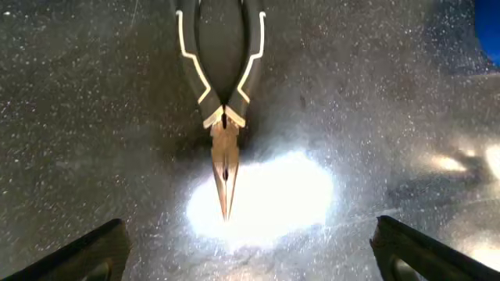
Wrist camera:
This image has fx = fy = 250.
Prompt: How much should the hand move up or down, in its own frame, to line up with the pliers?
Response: 0.5in up.

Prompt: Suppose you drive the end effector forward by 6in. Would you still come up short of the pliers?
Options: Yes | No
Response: No

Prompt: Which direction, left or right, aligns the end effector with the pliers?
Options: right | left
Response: left

